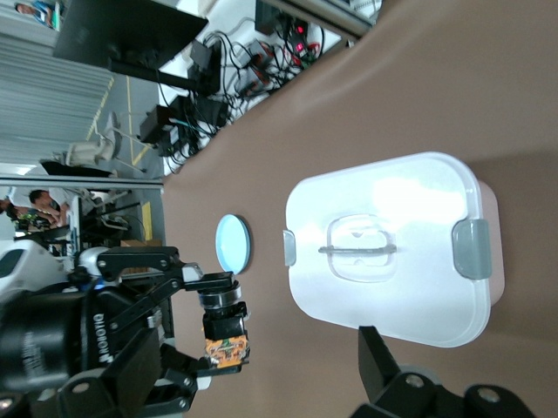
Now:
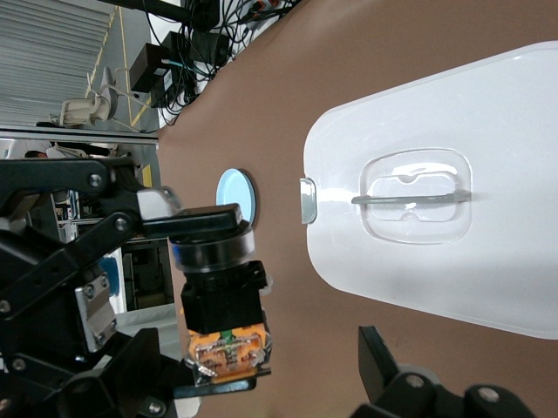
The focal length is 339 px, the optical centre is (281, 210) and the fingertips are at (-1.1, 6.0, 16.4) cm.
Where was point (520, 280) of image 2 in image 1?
[426, 308]
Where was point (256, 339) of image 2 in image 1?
[241, 344]
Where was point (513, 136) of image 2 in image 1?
[418, 210]
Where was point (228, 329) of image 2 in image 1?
[226, 338]
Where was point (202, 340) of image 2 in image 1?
[213, 344]
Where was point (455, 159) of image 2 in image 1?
[386, 223]
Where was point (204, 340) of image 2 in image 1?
[214, 344]
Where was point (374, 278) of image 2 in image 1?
[337, 308]
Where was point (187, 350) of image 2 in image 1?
[205, 349]
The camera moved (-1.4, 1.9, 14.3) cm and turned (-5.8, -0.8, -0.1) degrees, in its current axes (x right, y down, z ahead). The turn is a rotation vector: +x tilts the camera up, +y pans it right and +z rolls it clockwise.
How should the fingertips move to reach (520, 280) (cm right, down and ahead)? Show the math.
Same point in image 1: (426, 308)
Lens distortion: small
Without the rotation = (426, 308) rotated by (5.8, 0.8, 0.1) degrees = (428, 272)
Parallax in x = 428 - 520 = -92 px
Pixels from centre = 428 - 281 = 147 px
Depth = (focal length · move right - pixels from centre · move ahead) / parallax = (339 · (-1.4) - 147 · 14.3) / (-92) = (-474.6 - 2102.1) / (-92) = -2576.7 / (-92) = 28.0 cm
Right of the camera ≈ 20.0 cm
Down from the camera ≈ 5.9 cm
From the fingertips = (right, down, depth) - fingertips = (20.0, 5.9, 28.0) - (-1.1, 6.0, 16.4) = (21.1, -0.1, 11.6) cm
Would the fingertips close on that exact spot? no
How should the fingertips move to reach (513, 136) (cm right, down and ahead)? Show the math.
Same point in image 1: (418, 210)
Lens distortion: small
Without the rotation = (418, 210) rotated by (5.8, 0.8, 0.1) degrees = (424, 176)
Parallax in x = 424 - 513 = -89 px
Pixels from centre = 424 - 281 = 143 px
Depth = (focal length · move right - pixels from centre · move ahead) / parallax = (339 · (-1.4) - 143 · 14.3) / (-89) = (-474.6 - 2044.9) / (-89) = -2519.5 / (-89) = 28.3 cm
Right of the camera ≈ 19.7 cm
Down from the camera ≈ -6.3 cm
From the fingertips = (right, down, depth) - fingertips = (19.7, -6.3, 28.3) - (-1.1, 6.0, 16.4) = (20.8, -12.3, 11.9) cm
Would the fingertips close on that exact spot? no
